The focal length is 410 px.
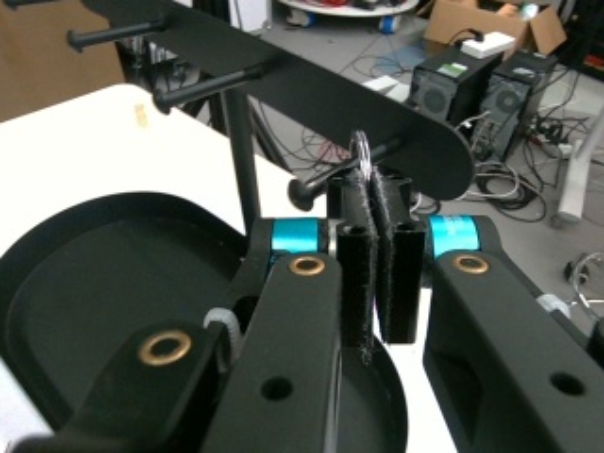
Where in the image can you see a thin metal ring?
(359, 150)

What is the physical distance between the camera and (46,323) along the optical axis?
282 millimetres

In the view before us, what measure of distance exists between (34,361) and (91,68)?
87.8 centimetres

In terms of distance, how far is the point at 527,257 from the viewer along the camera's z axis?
46.45 inches

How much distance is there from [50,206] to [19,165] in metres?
0.081

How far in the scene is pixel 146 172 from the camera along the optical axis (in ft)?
1.339

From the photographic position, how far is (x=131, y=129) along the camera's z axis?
0.465 meters

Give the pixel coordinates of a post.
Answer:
(240, 157)

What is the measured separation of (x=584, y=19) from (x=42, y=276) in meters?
2.670

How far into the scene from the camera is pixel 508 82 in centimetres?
131.5

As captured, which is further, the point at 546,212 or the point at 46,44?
the point at 546,212

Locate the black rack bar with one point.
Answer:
(310, 89)

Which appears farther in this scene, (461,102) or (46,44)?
(461,102)

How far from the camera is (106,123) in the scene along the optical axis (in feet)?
1.551

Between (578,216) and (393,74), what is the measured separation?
125.1 centimetres

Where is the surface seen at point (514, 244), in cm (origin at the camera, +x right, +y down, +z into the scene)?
(65.8, 5.6, 122.3)

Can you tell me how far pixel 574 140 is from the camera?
1565 millimetres

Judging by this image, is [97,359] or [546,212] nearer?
[97,359]

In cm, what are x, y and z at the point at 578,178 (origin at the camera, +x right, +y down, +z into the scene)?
(96.1, -16.7, 135.2)

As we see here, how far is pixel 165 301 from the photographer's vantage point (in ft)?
0.973
